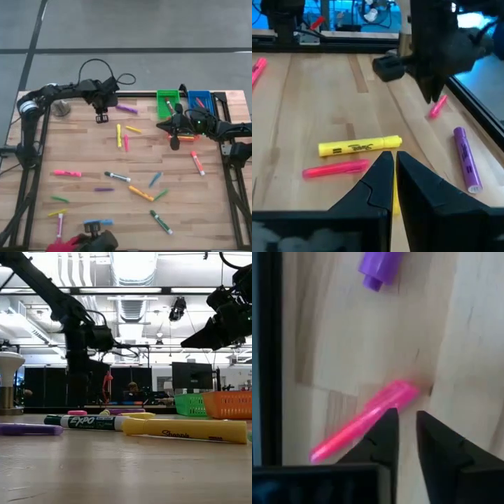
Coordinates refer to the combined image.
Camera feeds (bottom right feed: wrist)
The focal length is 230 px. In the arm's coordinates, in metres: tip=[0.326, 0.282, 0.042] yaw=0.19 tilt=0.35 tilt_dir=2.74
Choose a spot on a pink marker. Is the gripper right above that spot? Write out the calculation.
Pink marker: pixel (365, 418)
Where the gripper would land: (417, 406)
Gap right in the picture ≈ -0.028 m
Gap up in the picture ≈ -0.007 m
Picture right, in the arm's axes = (cos(yaw), sin(yaw)) = (cos(0.19), sin(0.19)) = (0.982, 0.189)
Picture up, in the arm's axes = (-sin(yaw), cos(yaw)) = (-0.189, 0.982)
Move = gap right × picture right + gap up × picture up = -0.028 × (0.982, 0.189) + (-0.007) × (-0.189, 0.982) = (-0.026, -0.012) m
Goal = tip + move = (0.326, 0.282) + (-0.026, -0.012) = (0.300, 0.270) m
Length of the move = √((-0.026)² + (-0.012)²) = 0.029 m
Lined up (within 0.02 m)? 0.029 ≥ 0.02, so no
